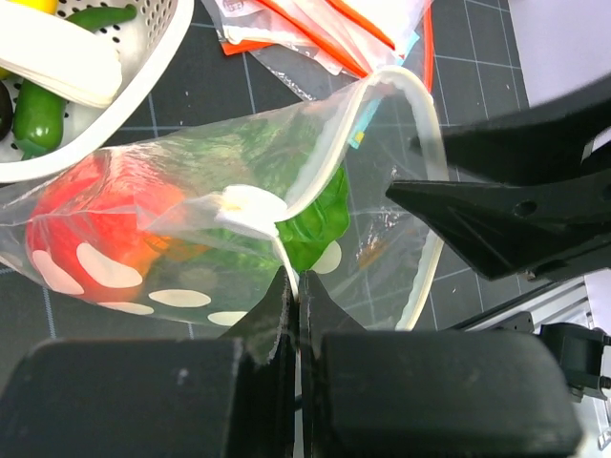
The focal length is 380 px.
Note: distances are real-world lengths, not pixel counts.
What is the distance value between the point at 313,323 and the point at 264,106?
1.176 ft

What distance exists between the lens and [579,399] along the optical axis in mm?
435

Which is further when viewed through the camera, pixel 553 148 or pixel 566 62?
pixel 566 62

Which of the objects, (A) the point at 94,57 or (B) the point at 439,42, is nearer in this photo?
(A) the point at 94,57

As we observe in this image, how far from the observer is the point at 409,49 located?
0.524m

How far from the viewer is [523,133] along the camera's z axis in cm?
18.5

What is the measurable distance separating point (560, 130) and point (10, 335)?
37.8 centimetres

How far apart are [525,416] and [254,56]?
1.423ft

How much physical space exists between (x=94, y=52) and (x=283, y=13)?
227mm

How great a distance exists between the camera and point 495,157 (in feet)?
0.666

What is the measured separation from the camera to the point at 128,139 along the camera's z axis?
0.332 metres

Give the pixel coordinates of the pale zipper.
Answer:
[421,106]

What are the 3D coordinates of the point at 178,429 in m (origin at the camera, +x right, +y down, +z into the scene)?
(-0.010, 0.016, 0.029)

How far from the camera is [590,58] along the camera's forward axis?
2.109 feet

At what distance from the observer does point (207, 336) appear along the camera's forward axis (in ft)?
1.150

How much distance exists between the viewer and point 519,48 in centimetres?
69.3

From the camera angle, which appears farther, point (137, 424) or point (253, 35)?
point (253, 35)

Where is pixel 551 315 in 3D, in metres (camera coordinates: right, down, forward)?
(0.424, 0.146, 0.642)
